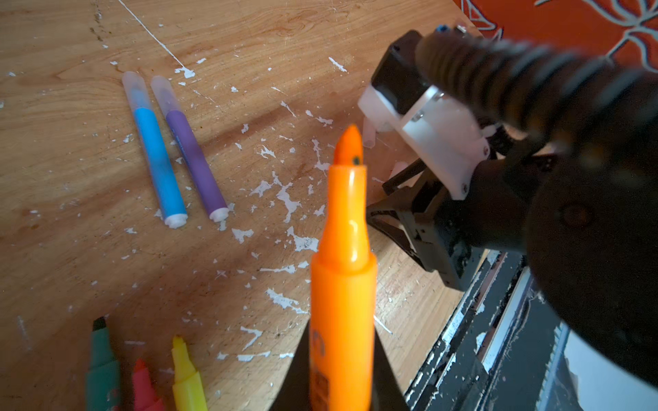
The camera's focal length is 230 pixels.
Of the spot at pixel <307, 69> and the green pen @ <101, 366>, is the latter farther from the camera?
No
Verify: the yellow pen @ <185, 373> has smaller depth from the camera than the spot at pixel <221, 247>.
Yes
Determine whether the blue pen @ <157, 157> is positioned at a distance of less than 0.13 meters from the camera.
No
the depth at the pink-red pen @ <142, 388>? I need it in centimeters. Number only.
14
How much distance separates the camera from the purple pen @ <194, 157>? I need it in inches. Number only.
8
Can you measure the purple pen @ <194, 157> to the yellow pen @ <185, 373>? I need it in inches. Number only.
6
